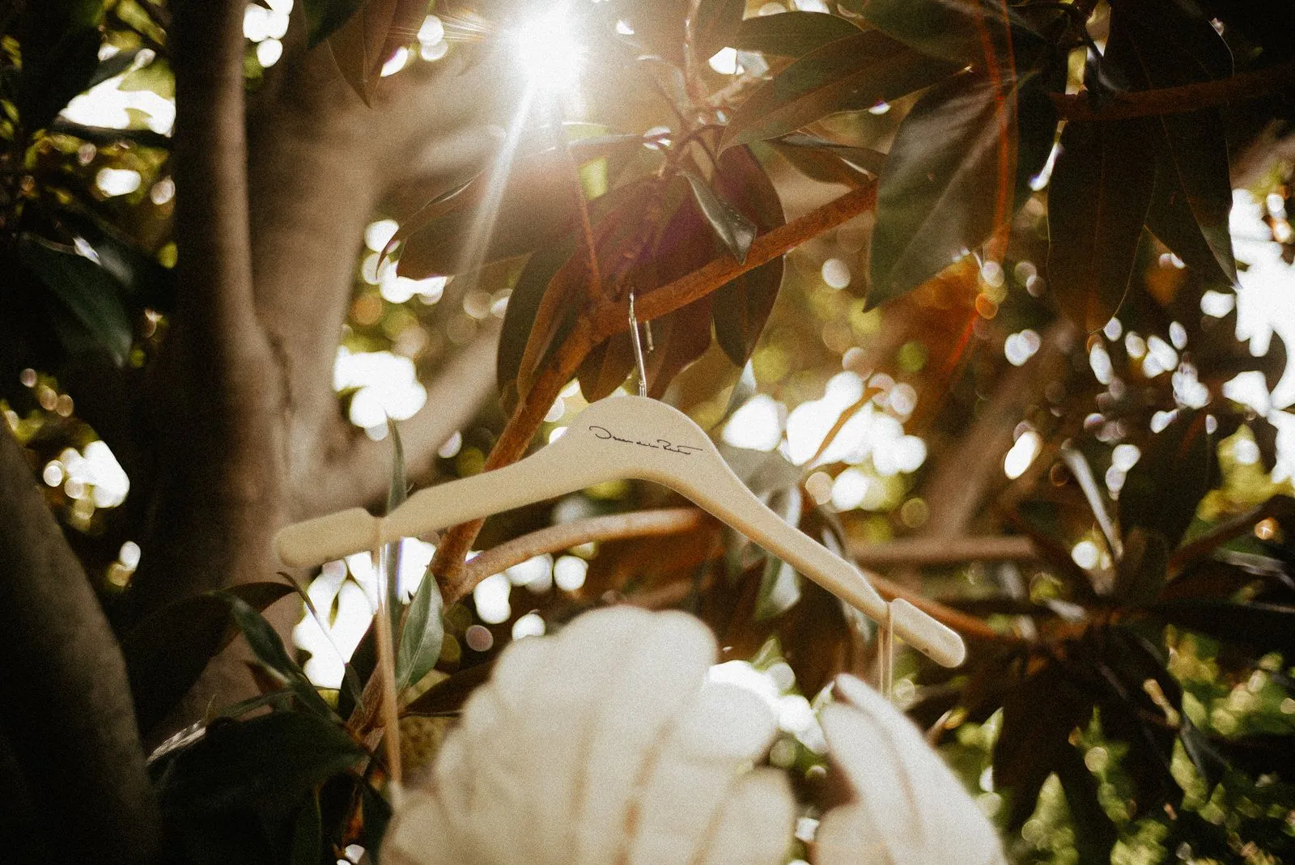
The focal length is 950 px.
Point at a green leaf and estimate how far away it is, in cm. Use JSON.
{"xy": [832, 86], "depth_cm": 58.5}
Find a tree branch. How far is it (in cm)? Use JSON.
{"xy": [614, 325], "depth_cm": 67.9}
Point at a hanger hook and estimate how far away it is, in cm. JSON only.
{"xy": [638, 347], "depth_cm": 63.9}
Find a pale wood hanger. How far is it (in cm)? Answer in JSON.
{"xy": [601, 461], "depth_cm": 52.2}
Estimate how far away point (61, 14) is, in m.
0.782
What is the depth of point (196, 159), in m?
0.802
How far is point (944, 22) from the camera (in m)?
0.531
